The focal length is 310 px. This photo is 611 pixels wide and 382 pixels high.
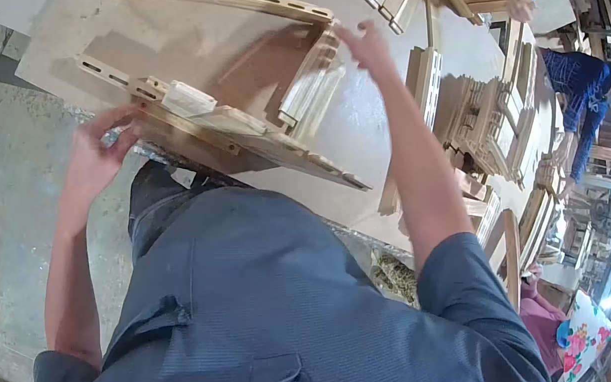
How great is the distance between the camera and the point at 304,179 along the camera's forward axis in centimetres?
64.0

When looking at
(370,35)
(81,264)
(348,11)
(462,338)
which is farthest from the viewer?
(348,11)

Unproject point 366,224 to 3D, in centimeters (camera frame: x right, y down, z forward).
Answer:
(14.9, 8.3, 74.0)

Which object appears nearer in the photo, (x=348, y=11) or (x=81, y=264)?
(x=81, y=264)

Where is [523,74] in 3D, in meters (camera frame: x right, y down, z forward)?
(0.940, -0.464, 0.990)

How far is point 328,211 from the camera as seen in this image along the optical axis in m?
0.68

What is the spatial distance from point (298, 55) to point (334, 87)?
9.8cm

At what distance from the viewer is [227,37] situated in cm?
49.3

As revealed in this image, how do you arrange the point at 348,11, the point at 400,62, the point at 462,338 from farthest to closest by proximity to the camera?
the point at 400,62
the point at 348,11
the point at 462,338

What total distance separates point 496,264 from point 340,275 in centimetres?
122.4

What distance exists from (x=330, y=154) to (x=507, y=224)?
0.89m

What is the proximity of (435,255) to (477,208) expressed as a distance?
0.65 metres

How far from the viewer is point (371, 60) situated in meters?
0.45

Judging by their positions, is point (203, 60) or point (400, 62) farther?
point (400, 62)

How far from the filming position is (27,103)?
835 millimetres

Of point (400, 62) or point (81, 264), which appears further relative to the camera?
point (400, 62)

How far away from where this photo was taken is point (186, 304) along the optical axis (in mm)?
221

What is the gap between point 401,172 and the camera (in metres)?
0.42

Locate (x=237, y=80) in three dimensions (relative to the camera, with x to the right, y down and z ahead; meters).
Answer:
(-0.121, -0.199, 0.523)

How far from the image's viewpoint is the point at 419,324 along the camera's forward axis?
24.1 centimetres

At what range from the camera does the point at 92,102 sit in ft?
1.34

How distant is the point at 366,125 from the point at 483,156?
39.8 cm

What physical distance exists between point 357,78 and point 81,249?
0.60 metres
